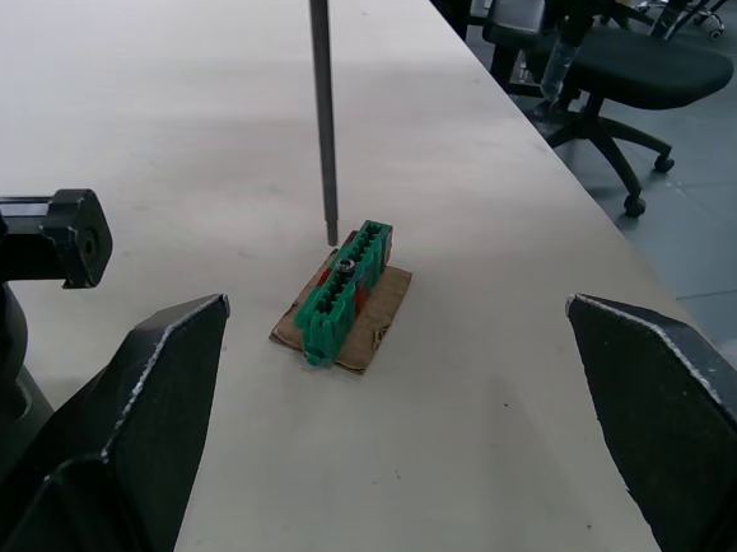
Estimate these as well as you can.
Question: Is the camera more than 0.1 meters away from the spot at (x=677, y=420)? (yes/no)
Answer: no

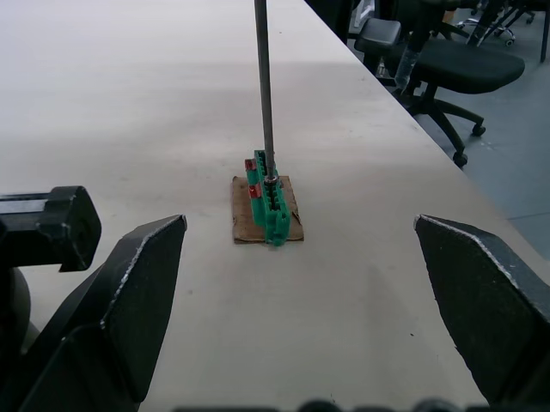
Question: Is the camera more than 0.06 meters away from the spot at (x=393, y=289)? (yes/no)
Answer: yes

